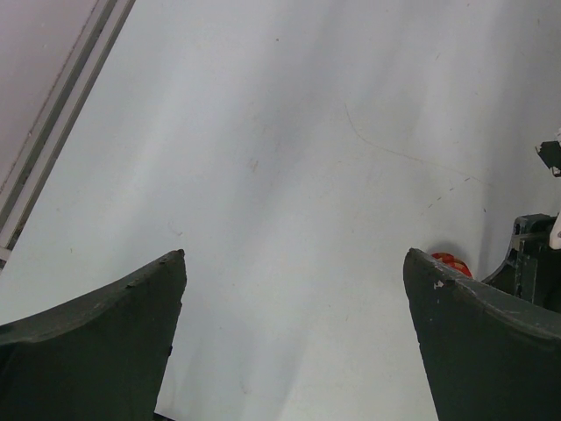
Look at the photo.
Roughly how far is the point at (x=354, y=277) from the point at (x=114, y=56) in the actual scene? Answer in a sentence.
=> I'd say 31.1 centimetres.
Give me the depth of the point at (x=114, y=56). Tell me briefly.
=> Around 36.8 centimetres.
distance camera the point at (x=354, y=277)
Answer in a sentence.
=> The point at (x=354, y=277) sits about 34.8 centimetres away.
